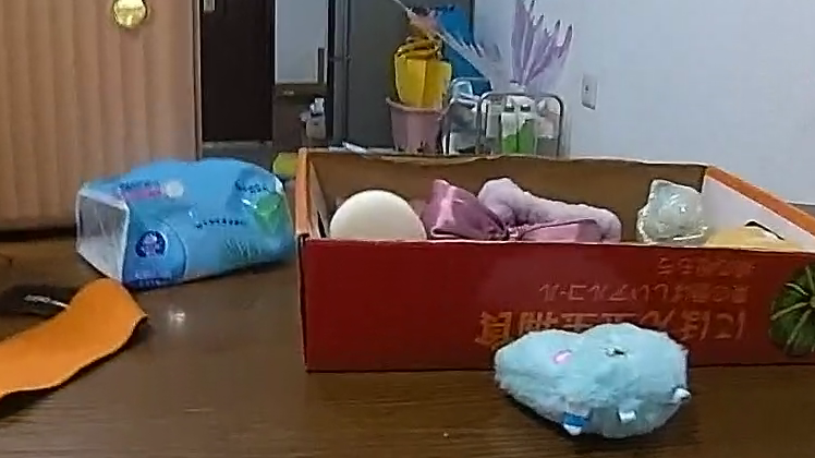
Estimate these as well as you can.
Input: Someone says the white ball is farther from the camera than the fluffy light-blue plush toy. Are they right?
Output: yes
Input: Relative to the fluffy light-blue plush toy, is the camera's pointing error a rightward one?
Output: no
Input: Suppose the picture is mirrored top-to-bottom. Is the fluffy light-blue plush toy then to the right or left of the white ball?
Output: right
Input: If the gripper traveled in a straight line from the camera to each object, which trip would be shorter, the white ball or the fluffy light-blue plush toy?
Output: the fluffy light-blue plush toy
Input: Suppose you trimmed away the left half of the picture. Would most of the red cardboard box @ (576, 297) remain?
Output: yes
